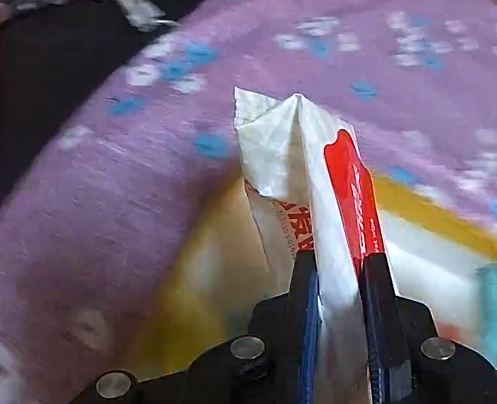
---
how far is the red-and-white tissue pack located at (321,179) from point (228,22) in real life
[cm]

22.4 cm

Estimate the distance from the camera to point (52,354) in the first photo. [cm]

16.5 cm

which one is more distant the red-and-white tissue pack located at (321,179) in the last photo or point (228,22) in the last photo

point (228,22) in the last photo

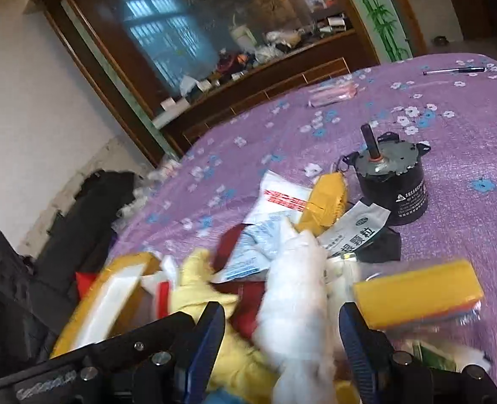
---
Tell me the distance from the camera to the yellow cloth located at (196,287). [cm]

17.2 cm

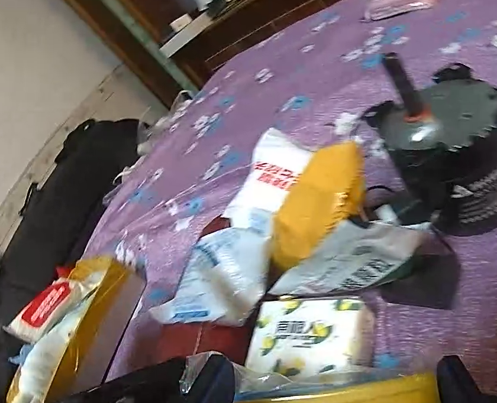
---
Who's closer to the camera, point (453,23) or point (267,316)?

point (267,316)

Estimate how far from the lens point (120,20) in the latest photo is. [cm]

153.5 cm

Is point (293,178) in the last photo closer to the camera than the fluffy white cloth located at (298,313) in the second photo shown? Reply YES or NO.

NO

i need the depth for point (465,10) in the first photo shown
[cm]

51.3 cm

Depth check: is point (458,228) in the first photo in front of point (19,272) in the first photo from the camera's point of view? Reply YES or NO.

NO

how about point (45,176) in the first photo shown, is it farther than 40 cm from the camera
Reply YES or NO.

NO

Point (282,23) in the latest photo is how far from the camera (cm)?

115.4 cm

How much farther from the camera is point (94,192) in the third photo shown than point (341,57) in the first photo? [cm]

102.1 cm

